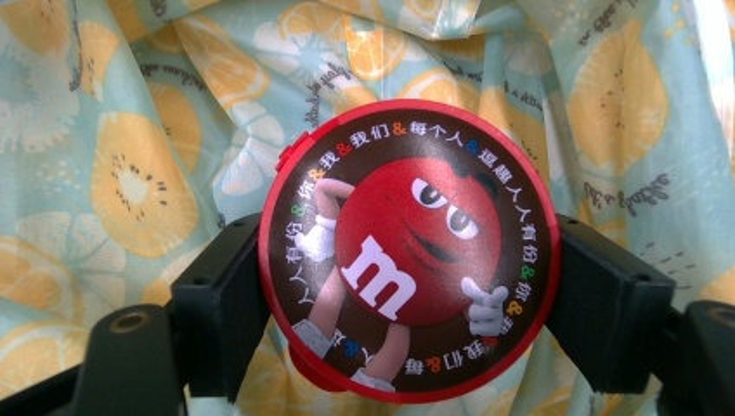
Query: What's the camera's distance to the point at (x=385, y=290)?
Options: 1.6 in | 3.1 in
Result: 3.1 in
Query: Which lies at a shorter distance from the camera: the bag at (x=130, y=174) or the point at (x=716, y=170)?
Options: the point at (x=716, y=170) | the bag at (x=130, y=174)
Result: the point at (x=716, y=170)
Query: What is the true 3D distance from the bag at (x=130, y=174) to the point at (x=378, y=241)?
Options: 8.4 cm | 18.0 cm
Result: 8.4 cm
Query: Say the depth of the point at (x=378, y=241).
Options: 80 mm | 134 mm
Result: 80 mm
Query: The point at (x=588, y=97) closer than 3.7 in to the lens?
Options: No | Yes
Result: No
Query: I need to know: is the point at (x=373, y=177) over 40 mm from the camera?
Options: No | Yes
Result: Yes
